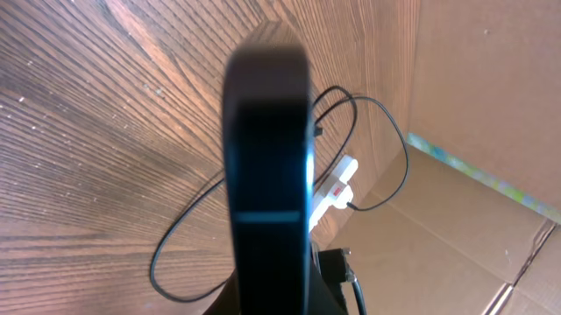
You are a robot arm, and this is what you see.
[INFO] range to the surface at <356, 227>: 96 centimeters
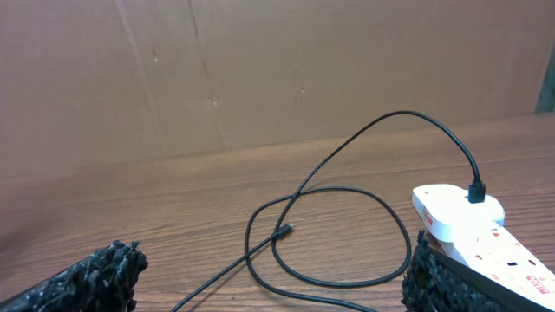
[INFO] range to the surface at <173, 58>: 58 centimeters
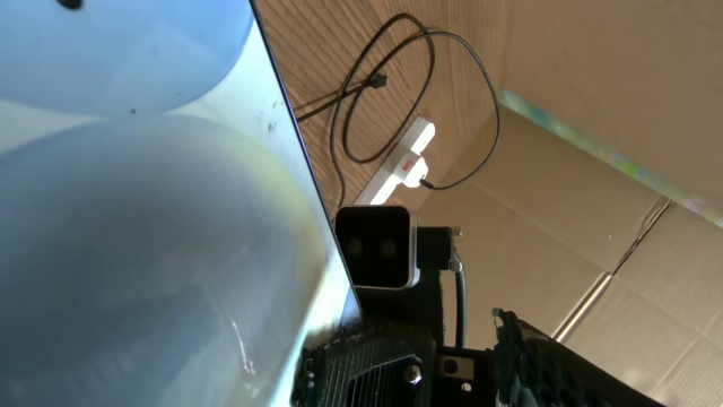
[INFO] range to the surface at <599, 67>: 63 centimeters
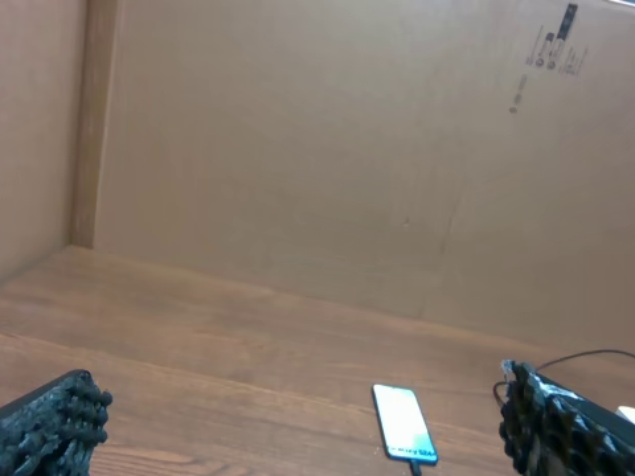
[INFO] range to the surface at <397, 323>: 102 centimeters
